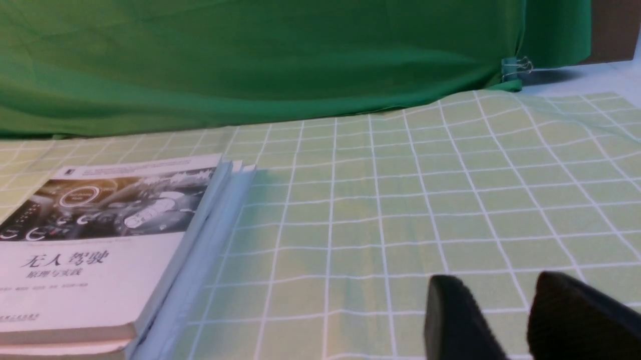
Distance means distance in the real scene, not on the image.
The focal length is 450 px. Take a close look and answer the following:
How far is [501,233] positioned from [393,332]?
0.433ft

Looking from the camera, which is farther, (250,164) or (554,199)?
(250,164)

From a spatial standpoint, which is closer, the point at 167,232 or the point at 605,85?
the point at 167,232

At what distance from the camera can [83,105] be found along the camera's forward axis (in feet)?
2.071

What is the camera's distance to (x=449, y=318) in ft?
0.298

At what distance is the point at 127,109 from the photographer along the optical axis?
2.084 ft

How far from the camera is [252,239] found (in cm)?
40.1

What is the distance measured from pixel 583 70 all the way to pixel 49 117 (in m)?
0.756

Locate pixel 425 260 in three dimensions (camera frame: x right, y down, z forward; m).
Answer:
(0.074, 0.056, 0.351)

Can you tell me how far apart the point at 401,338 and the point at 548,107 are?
0.390m

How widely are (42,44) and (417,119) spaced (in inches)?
20.05

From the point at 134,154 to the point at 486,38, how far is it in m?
0.478

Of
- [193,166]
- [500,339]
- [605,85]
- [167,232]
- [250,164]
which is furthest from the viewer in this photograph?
[605,85]

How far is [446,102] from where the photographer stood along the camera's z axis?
0.594 metres

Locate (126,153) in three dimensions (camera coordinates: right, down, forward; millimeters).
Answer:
(-263, -45, 590)

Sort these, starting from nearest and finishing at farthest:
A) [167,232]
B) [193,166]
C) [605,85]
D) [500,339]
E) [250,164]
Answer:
[500,339] < [167,232] < [193,166] < [250,164] < [605,85]

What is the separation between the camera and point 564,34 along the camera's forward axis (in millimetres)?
595

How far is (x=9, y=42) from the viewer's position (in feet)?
2.002

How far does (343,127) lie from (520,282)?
1.070ft

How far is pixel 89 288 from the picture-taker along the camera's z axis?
32.6cm

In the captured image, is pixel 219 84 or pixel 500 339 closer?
pixel 500 339

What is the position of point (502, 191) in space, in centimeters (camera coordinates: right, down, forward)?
(15.7, 0.3, 41.6)

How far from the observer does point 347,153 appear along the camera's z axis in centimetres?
52.3
